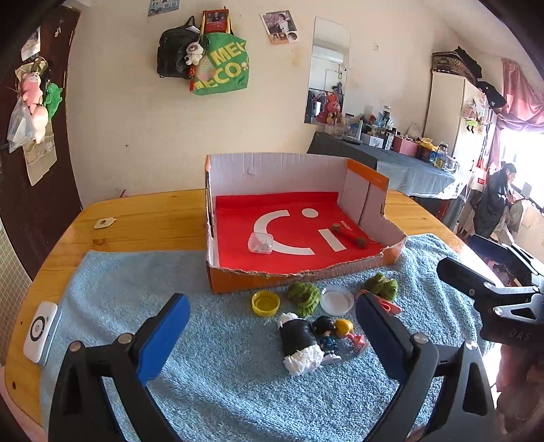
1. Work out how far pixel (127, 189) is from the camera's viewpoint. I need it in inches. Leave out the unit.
47.2
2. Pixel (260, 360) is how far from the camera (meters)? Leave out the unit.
0.170
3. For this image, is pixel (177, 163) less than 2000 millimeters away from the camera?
yes
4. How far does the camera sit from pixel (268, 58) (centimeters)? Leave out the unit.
94.3
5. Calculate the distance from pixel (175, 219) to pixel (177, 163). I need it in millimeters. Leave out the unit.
1057
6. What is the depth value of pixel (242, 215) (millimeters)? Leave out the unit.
372
